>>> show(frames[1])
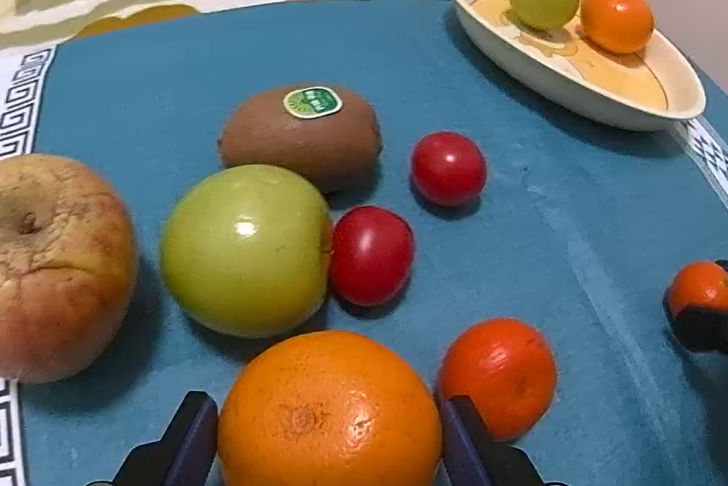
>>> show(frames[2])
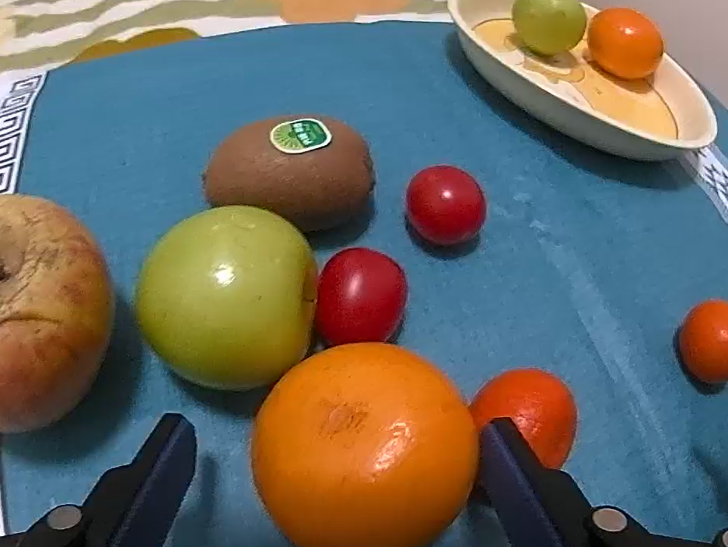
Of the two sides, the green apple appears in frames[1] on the left.
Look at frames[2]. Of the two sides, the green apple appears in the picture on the left.
